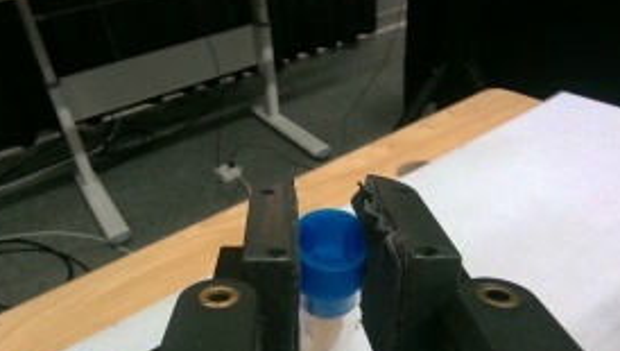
the surface at (x=16, y=186) vs the surface at (x=197, y=338) depth delta ... 1641 mm
farther from camera (the surface at (x=59, y=177) vs the surface at (x=562, y=245)) ... The surface at (x=59, y=177)
camera distance difference the surface at (x=412, y=134) vs the surface at (x=519, y=334) ... 559 mm
3D dist the surface at (x=59, y=177) to the surface at (x=562, y=245) ... 1729 mm
the surface at (x=191, y=195) camera distance ... 1570 mm
est. distance the surface at (x=412, y=134) to the surface at (x=197, y=338) ... 583 mm
